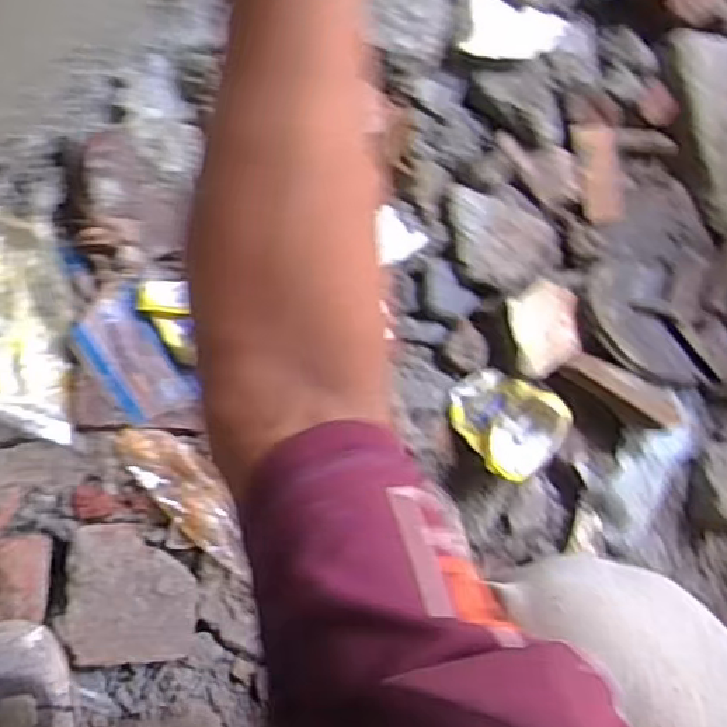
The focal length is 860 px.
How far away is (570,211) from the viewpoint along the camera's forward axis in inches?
33.07

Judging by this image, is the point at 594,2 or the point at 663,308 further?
the point at 594,2

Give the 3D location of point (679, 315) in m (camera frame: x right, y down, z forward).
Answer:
(0.294, -0.043, 0.845)

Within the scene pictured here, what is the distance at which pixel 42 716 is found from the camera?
1.848 feet

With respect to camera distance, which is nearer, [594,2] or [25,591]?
[25,591]

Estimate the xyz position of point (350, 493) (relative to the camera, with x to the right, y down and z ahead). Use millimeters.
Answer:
(-5, 43, 280)

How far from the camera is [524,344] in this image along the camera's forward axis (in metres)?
0.774

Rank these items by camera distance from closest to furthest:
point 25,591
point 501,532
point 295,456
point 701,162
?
1. point 295,456
2. point 25,591
3. point 501,532
4. point 701,162

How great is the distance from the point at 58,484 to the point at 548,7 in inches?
25.23

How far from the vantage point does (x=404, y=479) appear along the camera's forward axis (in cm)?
30.5

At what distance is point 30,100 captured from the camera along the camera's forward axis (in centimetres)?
57.4

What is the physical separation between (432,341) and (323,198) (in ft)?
1.633

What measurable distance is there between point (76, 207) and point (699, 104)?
0.612 metres

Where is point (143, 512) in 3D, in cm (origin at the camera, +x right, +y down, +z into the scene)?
(-18.3, 12.4, 68.8)

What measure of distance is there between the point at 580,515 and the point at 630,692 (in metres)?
0.531

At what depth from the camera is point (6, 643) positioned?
1.856 feet

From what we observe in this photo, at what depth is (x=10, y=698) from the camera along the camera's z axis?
0.559 m

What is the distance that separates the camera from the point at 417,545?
27.1cm

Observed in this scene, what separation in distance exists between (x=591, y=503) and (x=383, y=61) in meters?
0.428

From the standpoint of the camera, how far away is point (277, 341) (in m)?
0.308

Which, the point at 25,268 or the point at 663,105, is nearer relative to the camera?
the point at 25,268

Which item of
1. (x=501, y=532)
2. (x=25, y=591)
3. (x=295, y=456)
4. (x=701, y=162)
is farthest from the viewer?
(x=701, y=162)

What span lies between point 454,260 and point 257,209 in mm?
508
